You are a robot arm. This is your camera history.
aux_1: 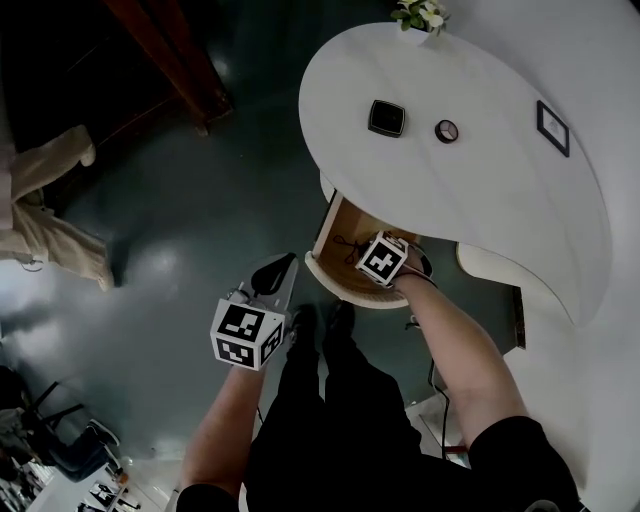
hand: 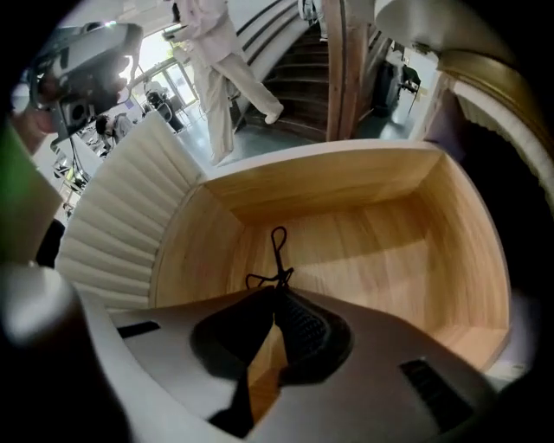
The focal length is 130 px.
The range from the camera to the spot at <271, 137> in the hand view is 1.3 m.
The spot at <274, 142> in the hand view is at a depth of 1.2 m.
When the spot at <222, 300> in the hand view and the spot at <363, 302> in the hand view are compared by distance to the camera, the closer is the spot at <222, 300> in the hand view.
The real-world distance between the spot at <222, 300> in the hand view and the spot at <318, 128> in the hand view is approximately 1.3 m.
